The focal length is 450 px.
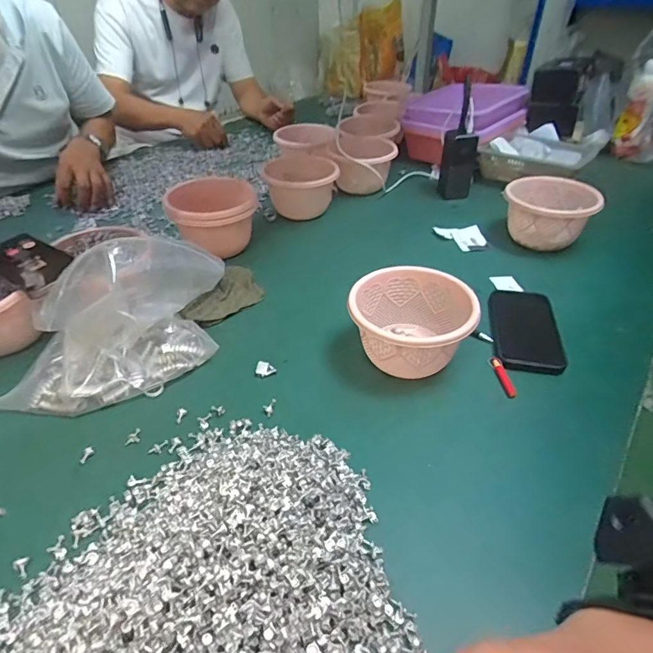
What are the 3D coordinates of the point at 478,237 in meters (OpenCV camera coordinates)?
(0.273, -0.159, 0.799)

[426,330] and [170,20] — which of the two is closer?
[426,330]

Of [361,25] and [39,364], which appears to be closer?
[39,364]

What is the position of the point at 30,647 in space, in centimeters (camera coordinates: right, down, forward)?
(-20.2, 21.9, 30.4)

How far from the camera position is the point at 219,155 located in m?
1.115

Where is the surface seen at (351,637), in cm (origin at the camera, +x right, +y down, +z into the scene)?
(1.9, 22.9, 32.9)

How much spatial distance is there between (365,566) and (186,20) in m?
1.422

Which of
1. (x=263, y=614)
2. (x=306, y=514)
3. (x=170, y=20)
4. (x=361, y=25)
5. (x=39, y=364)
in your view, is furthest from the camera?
(x=361, y=25)

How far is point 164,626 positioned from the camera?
299 millimetres

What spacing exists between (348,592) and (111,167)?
1.048m

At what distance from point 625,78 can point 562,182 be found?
519 mm

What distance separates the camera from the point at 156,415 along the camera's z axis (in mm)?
501

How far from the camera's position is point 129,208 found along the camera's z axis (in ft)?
2.920

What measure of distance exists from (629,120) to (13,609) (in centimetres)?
134.2

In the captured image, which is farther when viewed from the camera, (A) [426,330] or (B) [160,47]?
(B) [160,47]

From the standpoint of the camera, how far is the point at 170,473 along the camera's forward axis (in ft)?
1.430

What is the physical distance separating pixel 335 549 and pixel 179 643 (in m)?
0.129

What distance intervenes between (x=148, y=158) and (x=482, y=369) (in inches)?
37.60

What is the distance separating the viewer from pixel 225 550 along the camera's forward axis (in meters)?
0.341

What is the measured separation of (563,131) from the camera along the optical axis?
41.10 inches

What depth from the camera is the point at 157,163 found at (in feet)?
3.508

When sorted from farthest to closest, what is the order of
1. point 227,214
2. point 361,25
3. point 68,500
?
point 361,25 → point 227,214 → point 68,500

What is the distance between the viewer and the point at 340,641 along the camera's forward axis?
326 mm
